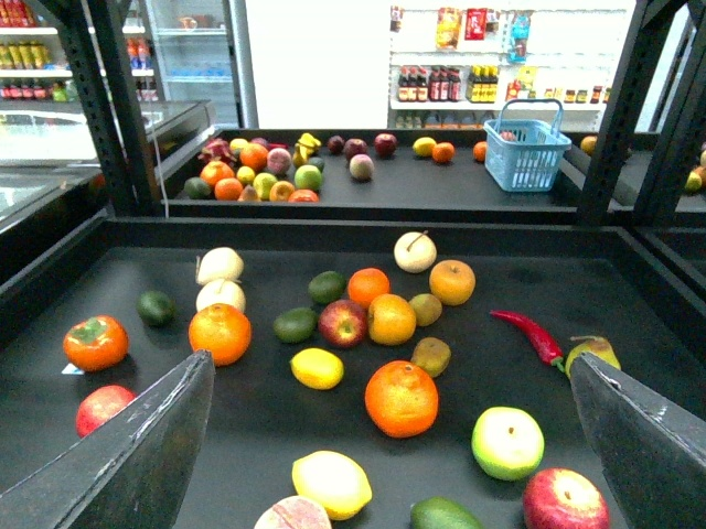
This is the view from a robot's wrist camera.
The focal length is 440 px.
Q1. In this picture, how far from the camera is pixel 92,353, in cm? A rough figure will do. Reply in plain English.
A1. Depth: 66 centimetres.

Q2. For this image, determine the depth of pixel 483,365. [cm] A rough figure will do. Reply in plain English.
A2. That's 71 centimetres.

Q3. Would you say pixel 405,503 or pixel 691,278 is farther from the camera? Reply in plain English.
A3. It's pixel 691,278.

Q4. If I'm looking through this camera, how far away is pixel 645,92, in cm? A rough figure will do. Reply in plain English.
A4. Around 89 centimetres.

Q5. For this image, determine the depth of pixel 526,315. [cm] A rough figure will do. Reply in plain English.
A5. Its depth is about 82 centimetres.

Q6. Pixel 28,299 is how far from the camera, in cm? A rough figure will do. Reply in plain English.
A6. Pixel 28,299 sits about 79 centimetres away.

